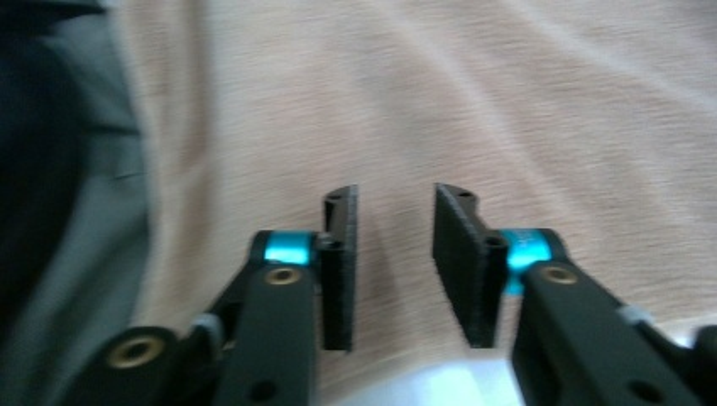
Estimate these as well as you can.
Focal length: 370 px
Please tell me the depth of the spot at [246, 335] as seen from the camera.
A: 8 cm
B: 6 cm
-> B
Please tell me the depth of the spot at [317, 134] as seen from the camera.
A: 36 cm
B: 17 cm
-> B
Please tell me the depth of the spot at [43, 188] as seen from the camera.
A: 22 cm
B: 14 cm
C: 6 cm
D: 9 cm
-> A
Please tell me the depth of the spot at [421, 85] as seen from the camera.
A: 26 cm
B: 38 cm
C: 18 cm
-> C
